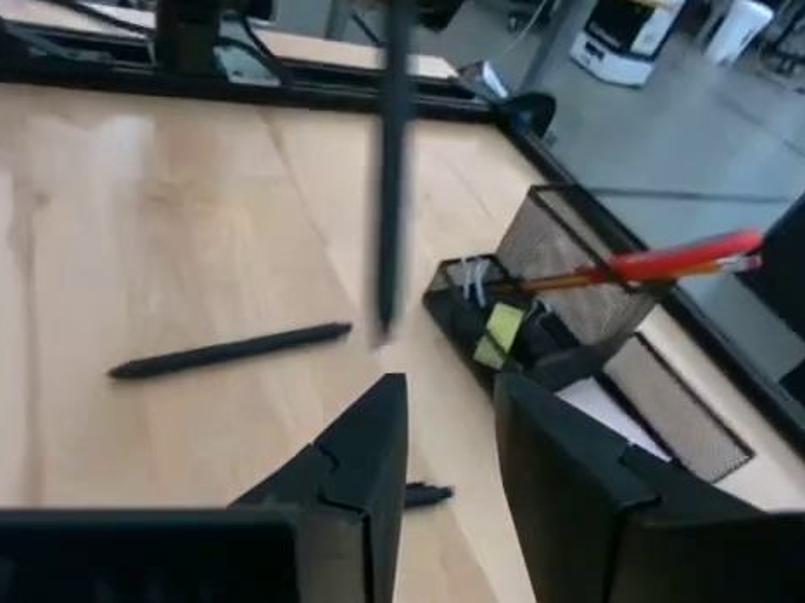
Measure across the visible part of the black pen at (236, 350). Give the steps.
True size ≈ 14.0 cm
Edge pixels: (109, 375), (349, 329)
Size in the image = √((349 − 109)² + (375 − 329)²) = 244 px
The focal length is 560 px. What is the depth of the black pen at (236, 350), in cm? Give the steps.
Distance from the camera = focal length × true size ÷ size in the image = 560 × 14.0 ÷ 244 = 32.1 cm
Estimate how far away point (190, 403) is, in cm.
29.8
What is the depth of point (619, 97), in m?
3.886
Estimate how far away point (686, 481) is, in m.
0.064
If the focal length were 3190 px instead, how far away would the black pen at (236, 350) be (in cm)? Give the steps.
Distance from the camera = focal length × true size ÷ size in the image = 3190 × 14.0 ÷ 244 = 183.0 cm
